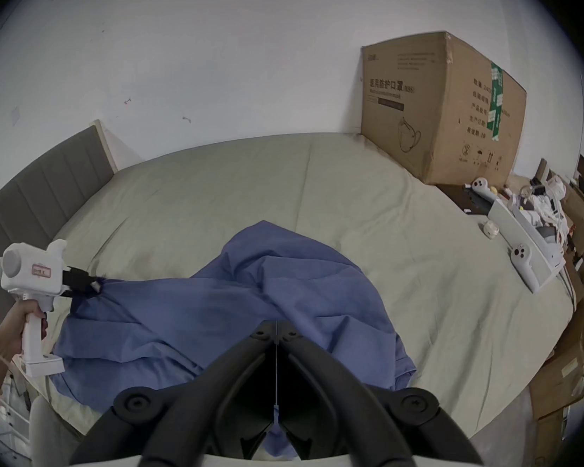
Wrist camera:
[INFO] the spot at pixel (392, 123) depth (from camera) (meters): 0.663
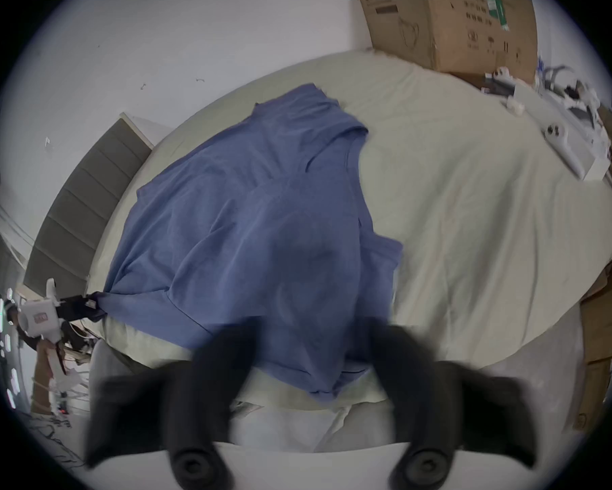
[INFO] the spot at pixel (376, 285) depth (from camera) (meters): 0.144
